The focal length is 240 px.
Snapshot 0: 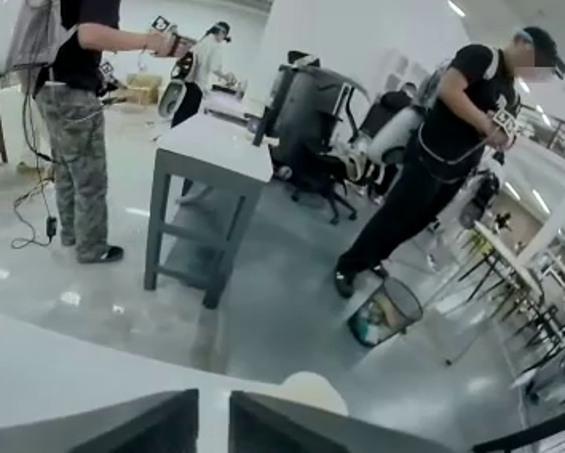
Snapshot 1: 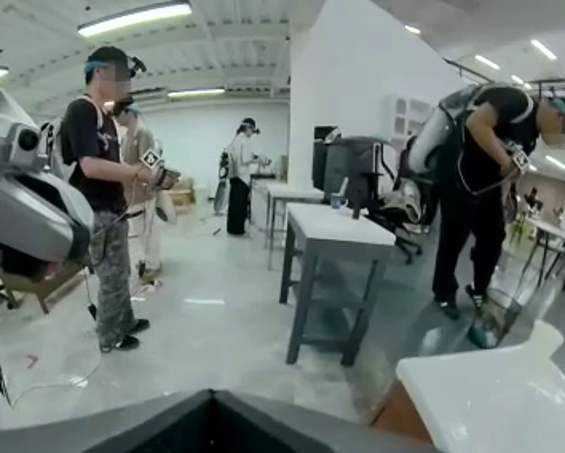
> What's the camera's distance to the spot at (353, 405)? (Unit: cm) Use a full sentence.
The depth of the spot at (353, 405) is 103 centimeters.
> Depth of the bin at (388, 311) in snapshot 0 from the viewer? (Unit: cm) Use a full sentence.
The distance from the camera to the bin at (388, 311) in snapshot 0 is 101 centimeters.
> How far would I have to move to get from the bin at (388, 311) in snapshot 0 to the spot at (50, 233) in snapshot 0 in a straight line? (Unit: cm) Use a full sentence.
The distance from the bin at (388, 311) in snapshot 0 to the spot at (50, 233) in snapshot 0 is 184 centimeters.
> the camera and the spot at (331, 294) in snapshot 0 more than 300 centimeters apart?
no
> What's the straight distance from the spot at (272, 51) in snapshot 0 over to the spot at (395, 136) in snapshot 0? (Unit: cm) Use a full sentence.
The distance from the spot at (272, 51) in snapshot 0 to the spot at (395, 136) in snapshot 0 is 171 centimeters.
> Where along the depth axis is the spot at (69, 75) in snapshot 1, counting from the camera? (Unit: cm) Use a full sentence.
Measured from the camera, the spot at (69, 75) in snapshot 1 is 292 centimeters away.
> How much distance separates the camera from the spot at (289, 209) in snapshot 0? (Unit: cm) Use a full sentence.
The spot at (289, 209) in snapshot 0 has a depth from the camera of 189 centimeters.
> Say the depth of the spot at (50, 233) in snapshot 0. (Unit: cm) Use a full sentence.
The range from the camera to the spot at (50, 233) in snapshot 0 is 100 centimeters.
